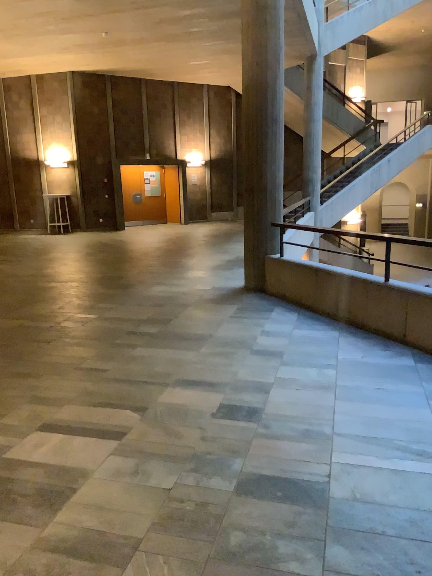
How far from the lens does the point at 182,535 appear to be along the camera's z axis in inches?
81.0

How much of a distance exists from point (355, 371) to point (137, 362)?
179 centimetres

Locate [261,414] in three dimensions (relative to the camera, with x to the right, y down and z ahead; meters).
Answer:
(0.30, 0.86, 3.11)

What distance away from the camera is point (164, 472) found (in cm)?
251

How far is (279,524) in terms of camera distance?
211 cm

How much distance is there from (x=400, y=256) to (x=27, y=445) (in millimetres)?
3572

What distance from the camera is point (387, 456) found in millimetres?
2578

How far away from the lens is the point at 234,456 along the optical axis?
104 inches

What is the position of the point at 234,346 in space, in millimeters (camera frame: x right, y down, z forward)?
(174, 597, 4406)

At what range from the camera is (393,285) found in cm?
439

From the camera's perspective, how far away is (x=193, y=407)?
10.7ft

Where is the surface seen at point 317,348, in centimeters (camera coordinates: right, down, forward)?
(91, 60, 426)

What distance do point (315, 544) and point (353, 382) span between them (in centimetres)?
169

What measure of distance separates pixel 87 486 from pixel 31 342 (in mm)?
2520

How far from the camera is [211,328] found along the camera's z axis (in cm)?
493

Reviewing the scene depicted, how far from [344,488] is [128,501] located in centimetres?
105

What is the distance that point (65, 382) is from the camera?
12.1ft

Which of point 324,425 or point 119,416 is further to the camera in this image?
point 119,416

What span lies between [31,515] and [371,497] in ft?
5.21
